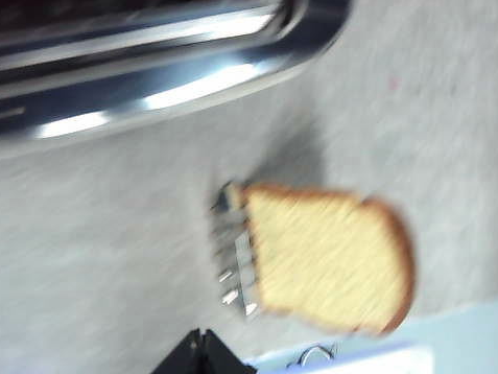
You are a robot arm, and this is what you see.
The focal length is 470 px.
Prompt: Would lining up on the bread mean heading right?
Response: yes

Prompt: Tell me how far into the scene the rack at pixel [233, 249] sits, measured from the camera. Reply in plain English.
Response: About 41.8 cm from the camera.

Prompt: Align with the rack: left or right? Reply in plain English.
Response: Pretty sure it's right.

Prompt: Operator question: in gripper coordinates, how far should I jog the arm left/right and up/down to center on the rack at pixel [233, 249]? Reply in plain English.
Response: Shift 2.9 cm right and 7.5 cm down.

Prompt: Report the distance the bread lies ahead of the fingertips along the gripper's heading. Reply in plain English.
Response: 21.9 cm or so.

